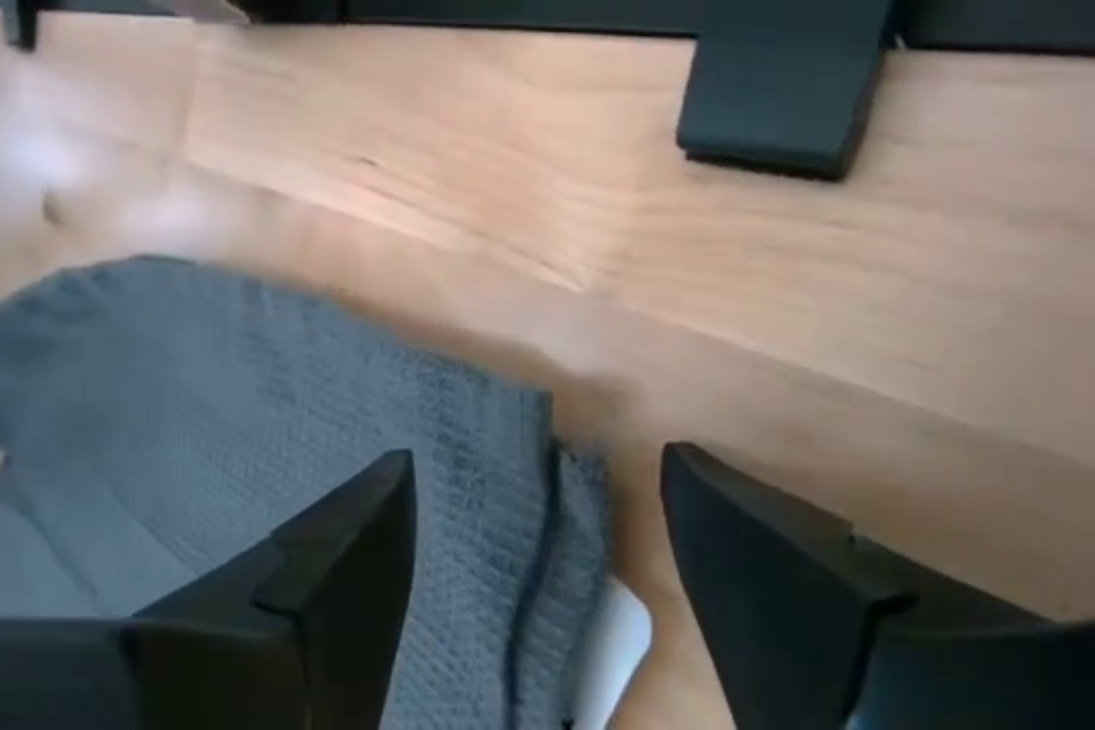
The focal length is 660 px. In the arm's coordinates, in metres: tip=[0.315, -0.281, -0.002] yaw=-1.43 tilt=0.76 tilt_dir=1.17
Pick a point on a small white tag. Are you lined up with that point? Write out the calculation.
Small white tag: at (617, 647)
Spot straight below the gripper: (558, 484)
Gap right in the picture: about 0.010 m
Gap up in the picture: about -0.026 m
Picture right, in the arm's axes = (cos(yaw), sin(yaw)) = (cos(-1.43), sin(-1.43)) = (0.140, -0.990)
Picture up, in the arm's axes = (-sin(yaw), cos(yaw)) = (0.990, 0.140)
Move = gap right * picture right + gap up * picture up = 0.010 * (0.140, -0.990) + (-0.026) * (0.990, 0.140) = (-0.024, -0.014) m
New position = tip + move = (0.315, -0.281) + (-0.024, -0.014) = (0.291, -0.295) m
Length of the move = sqrt((-0.024)^2 + (-0.014)^2) = 0.028 m
Lined up (within 0.02 m)? 0.028 >= 0.02, so no
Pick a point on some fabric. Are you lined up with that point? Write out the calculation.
Fabric: at (179, 394)
Spot straight below the gripper: (558, 484)
Gap right in the picture: about -0.152 m
Gap up in the picture: about 0.013 m
Picture right, in the arm's axes = (cos(yaw), sin(yaw)) = (cos(-1.43), sin(-1.43)) = (0.140, -0.990)
Picture up, in the arm's axes = (-sin(yaw), cos(yaw)) = (0.990, 0.140)
Move = gap right * picture right + gap up * picture up = -0.152 * (0.140, -0.990) + 0.013 * (0.990, 0.140) = (-0.008, 0.152) m
New position = tip + move = (0.315, -0.281) + (-0.008, 0.152) = (0.307, -0.129) m
Length of the move = sqrt((-0.008)^2 + 0.152^2) = 0.152 m
Lined up (within 0.02 m)? 0.152 >= 0.02, so no
